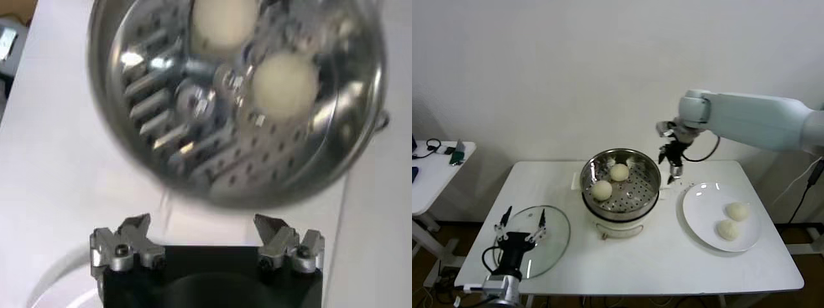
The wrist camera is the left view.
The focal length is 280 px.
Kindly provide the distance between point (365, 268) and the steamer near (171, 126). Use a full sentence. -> The real-world distance between point (365, 268) and the steamer near (171, 126) is approximately 448mm.
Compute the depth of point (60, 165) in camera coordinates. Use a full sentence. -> In this image, the depth of point (60, 165) is roughly 430mm.
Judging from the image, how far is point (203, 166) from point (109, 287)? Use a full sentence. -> The segment joining point (203, 166) and point (109, 287) has a length of 205mm.
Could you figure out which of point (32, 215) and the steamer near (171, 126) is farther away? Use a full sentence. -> Seen from the camera, of point (32, 215) and the steamer near (171, 126) the further one is point (32, 215).
